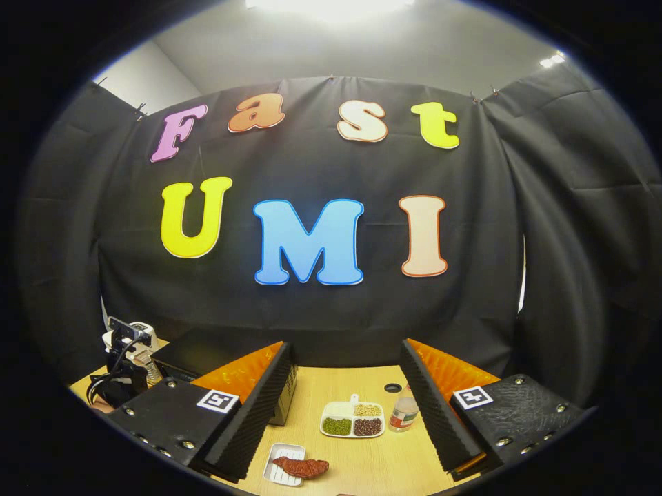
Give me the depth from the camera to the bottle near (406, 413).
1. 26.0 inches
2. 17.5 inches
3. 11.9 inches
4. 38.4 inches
3. 11.9 inches
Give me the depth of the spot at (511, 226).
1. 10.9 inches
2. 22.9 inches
2. 22.9 inches
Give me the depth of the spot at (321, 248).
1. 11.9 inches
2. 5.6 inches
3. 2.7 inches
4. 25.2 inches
4. 25.2 inches
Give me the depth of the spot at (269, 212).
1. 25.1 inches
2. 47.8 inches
1. 25.1 inches
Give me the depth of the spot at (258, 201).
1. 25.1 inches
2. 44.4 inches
1. 25.1 inches
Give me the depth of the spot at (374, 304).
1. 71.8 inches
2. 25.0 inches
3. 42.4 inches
2. 25.0 inches
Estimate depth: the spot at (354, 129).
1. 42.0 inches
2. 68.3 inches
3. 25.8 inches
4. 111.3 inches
3. 25.8 inches
